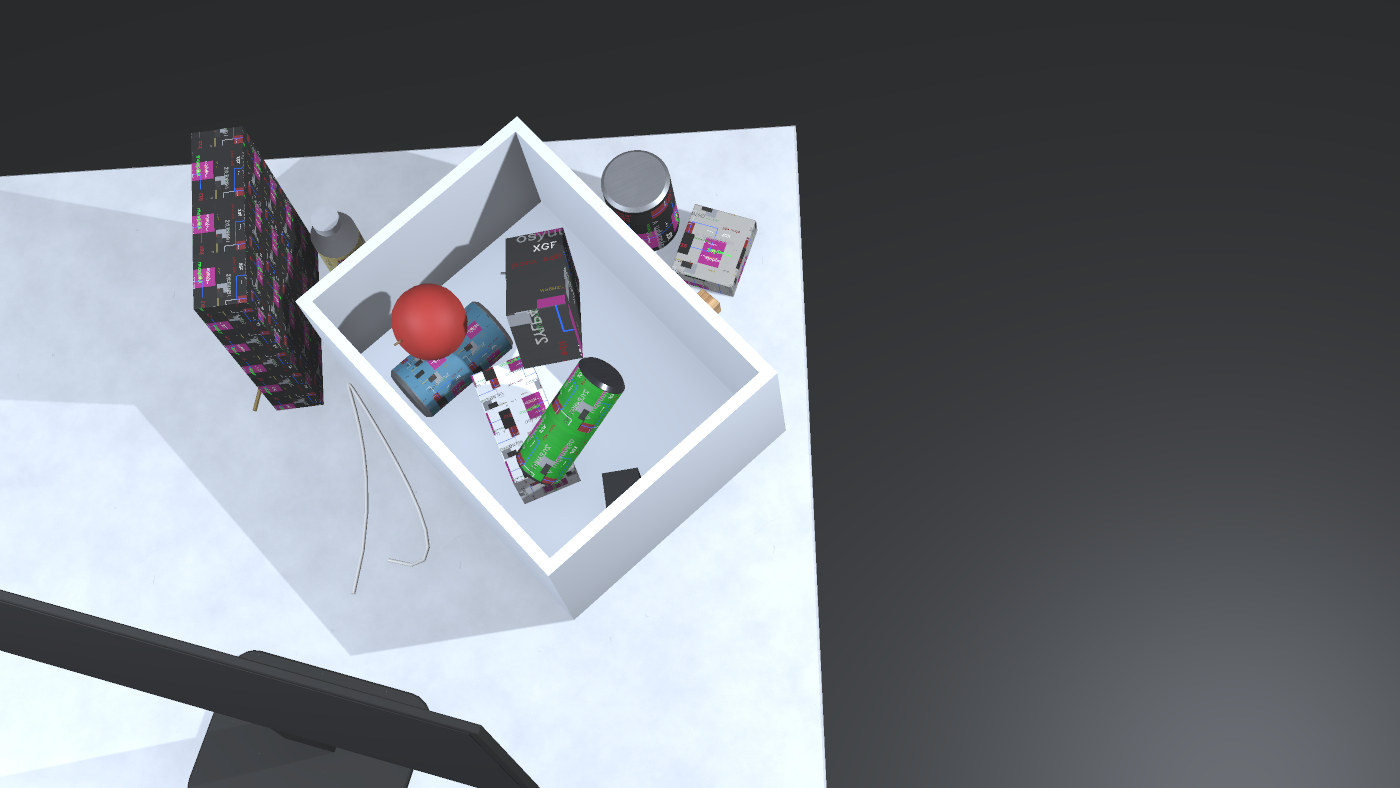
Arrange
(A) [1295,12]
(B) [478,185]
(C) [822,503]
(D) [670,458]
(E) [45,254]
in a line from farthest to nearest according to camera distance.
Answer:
(A) [1295,12]
(C) [822,503]
(E) [45,254]
(B) [478,185]
(D) [670,458]

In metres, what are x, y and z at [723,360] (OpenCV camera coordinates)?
(0.024, -0.035, 2.120)

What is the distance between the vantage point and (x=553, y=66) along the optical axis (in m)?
3.098

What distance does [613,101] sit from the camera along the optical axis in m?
3.067

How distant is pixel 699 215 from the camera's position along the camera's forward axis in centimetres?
224.8

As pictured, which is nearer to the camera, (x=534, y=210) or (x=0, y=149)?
(x=534, y=210)

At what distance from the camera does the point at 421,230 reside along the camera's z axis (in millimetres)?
2151

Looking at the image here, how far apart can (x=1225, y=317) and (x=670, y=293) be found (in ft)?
3.545

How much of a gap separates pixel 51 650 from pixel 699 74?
1.506m

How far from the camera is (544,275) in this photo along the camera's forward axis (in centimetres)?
212.1

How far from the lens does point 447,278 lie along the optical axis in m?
2.270

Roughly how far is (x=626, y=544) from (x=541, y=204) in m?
0.440

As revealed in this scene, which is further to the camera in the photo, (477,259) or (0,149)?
(0,149)

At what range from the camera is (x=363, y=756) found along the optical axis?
2.088 m

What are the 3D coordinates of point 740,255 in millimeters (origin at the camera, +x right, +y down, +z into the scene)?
(44, -150, 2227)

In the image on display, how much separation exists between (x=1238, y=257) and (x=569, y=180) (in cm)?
118.2

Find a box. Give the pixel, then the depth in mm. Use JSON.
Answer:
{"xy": [714, 249], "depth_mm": 2232}

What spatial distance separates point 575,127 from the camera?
3058 mm
